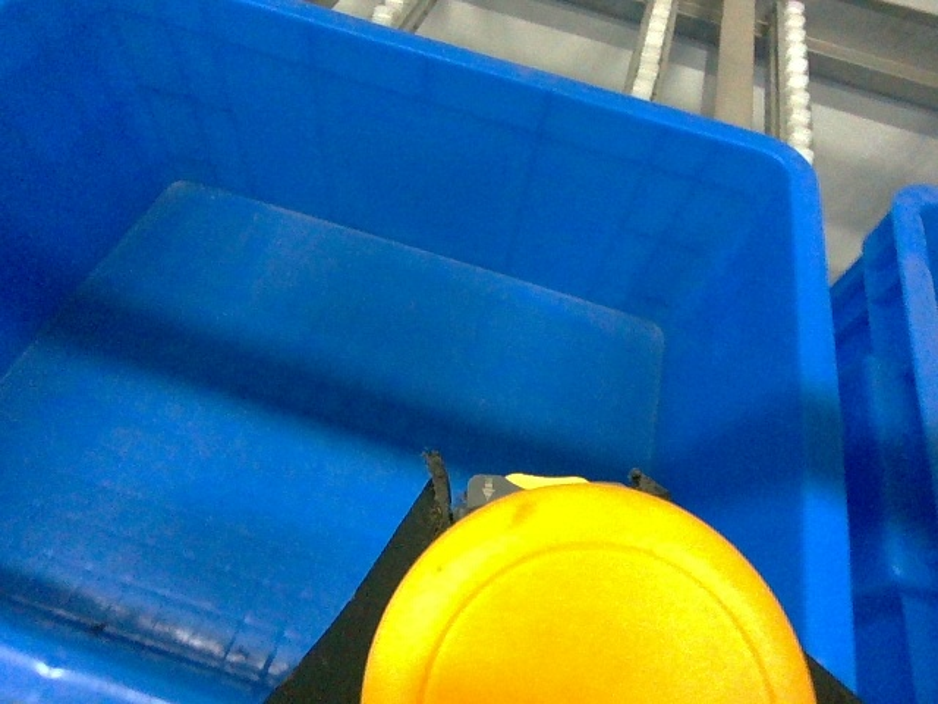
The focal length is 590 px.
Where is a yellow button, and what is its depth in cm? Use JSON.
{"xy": [586, 607], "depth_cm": 6.0}
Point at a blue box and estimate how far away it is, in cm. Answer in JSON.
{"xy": [295, 368], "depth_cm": 38.1}
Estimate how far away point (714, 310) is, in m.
0.346
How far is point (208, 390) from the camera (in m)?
0.366
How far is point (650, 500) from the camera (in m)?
0.066
